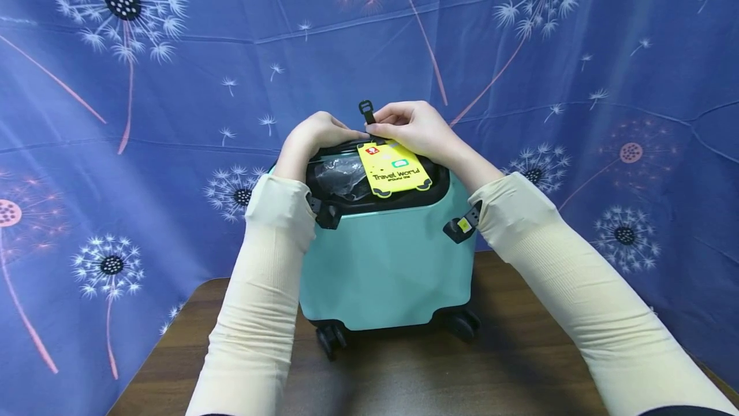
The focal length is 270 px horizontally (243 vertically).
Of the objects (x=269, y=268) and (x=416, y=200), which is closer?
(x=269, y=268)

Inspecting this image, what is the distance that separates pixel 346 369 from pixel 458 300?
0.827 feet

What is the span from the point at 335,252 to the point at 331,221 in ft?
0.277

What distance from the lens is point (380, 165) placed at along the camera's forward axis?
0.321 meters

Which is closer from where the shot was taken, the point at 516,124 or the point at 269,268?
the point at 269,268

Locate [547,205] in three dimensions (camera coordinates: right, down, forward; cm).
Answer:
(16.6, -0.3, 24.0)

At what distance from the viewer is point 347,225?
368mm

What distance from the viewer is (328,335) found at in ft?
1.701

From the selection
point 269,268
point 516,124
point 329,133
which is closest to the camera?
point 269,268

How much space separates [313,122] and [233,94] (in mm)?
242

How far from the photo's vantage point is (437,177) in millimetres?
336

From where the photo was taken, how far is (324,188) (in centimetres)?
34.0

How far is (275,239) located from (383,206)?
0.494 feet

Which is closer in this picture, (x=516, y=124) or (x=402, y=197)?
(x=402, y=197)

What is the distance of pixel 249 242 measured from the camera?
0.258 metres

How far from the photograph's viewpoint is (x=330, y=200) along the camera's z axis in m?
0.358

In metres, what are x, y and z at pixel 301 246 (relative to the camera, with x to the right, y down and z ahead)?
(-0.063, 0.043, 0.275)

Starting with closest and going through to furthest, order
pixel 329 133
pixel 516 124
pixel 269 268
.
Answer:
pixel 269 268
pixel 329 133
pixel 516 124

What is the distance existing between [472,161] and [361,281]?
0.863 ft

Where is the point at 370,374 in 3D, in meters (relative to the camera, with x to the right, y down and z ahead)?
(0.014, 0.333, 0.484)

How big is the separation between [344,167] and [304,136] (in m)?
0.062

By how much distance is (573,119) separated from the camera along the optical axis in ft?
1.775

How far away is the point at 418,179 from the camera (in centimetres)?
29.5
